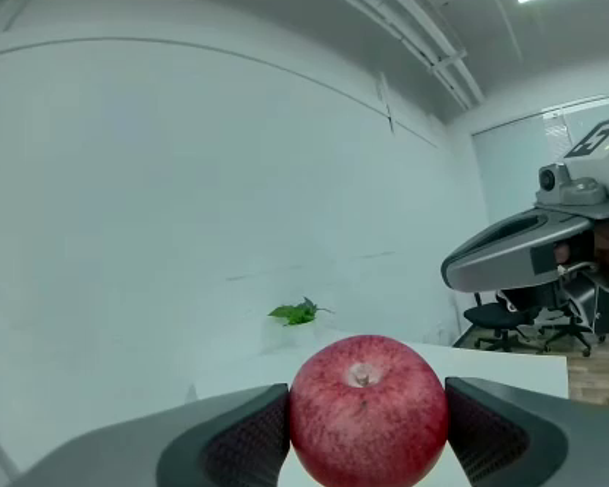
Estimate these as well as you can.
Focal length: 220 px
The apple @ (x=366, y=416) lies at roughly 0.05 m from the camera.
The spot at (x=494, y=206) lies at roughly 1.92 m from the camera.
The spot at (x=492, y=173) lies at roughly 1.92 m from the camera.
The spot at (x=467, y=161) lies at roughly 2.13 m from the camera.
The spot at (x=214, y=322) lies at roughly 0.76 m from the camera.
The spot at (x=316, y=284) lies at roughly 1.00 m from the camera.
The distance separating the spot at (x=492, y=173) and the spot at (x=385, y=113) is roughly 1.51 m.
